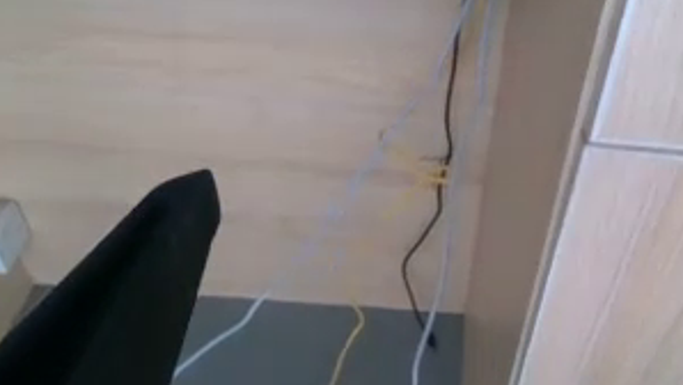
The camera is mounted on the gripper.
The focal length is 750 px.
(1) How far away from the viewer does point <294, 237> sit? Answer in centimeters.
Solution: Approximately 119.0cm
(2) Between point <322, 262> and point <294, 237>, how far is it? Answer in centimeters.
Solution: Approximately 6.4cm
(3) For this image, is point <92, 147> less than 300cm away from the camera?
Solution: Yes
